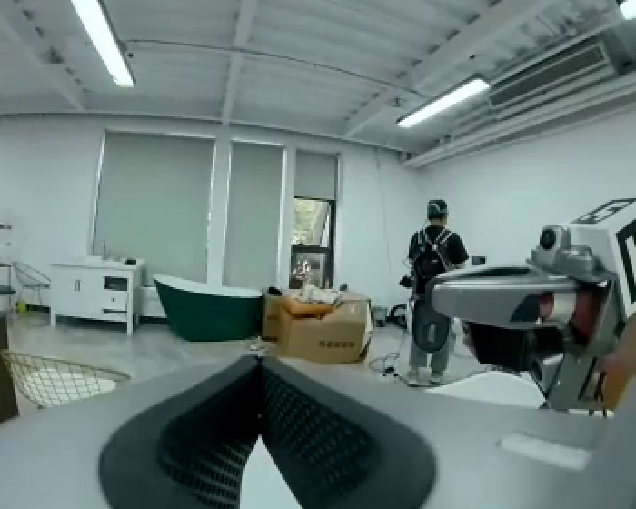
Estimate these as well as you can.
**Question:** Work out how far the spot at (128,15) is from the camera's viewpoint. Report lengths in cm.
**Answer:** I'd say 130.1 cm.

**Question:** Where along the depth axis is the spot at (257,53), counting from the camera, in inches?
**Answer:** Estimated at 70.7 in.

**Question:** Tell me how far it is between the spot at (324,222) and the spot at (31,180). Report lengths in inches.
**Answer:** Roughly 162.4 in.

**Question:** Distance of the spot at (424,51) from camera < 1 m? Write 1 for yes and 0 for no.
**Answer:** 0

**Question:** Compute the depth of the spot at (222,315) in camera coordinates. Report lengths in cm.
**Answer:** The spot at (222,315) sits about 274.0 cm away.

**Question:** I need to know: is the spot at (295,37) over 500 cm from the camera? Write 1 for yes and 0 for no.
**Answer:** 0

